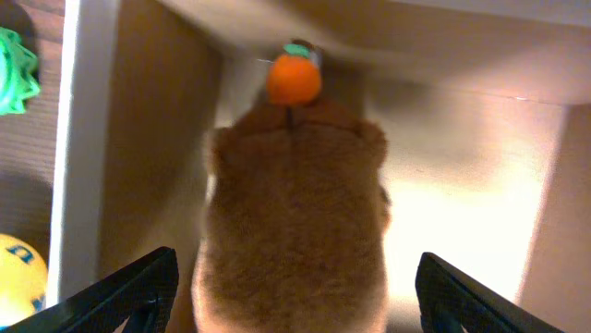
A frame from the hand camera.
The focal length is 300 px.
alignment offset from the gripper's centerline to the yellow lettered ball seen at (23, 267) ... left by 5.6 inches; down by 1.7 inches
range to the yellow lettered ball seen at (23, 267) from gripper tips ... 6.1 inches
